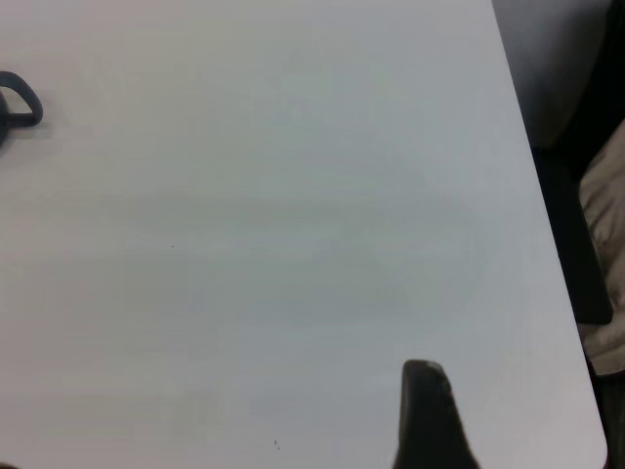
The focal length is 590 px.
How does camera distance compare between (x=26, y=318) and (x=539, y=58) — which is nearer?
(x=26, y=318)

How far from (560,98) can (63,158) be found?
1003 mm

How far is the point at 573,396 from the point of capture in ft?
1.573

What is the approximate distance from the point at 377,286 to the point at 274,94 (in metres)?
0.237

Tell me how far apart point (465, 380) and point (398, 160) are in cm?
22.2

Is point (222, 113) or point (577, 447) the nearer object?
point (577, 447)

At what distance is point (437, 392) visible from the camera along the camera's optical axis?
0.109m

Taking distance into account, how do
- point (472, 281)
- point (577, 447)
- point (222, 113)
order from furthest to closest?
point (222, 113) > point (472, 281) > point (577, 447)

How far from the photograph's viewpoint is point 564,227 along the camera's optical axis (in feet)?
3.246

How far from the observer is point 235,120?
597mm

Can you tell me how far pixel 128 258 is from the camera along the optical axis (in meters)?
0.514

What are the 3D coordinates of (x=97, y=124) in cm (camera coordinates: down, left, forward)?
(-11.2, 20.4, 58.3)

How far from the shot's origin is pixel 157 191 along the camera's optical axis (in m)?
0.549

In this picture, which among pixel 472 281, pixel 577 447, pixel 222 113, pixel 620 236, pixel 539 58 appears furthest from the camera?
pixel 539 58

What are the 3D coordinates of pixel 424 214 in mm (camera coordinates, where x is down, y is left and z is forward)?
(-23, -110, 556)

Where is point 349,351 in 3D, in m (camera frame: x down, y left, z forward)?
(0.091, -0.034, 0.485)

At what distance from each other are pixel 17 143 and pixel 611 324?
858 mm

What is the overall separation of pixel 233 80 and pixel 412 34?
212 millimetres

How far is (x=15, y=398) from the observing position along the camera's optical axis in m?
0.450

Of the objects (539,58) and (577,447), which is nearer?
(577,447)

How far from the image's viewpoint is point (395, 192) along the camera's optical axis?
56.6cm

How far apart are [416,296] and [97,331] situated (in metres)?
0.266

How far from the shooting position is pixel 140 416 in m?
0.450
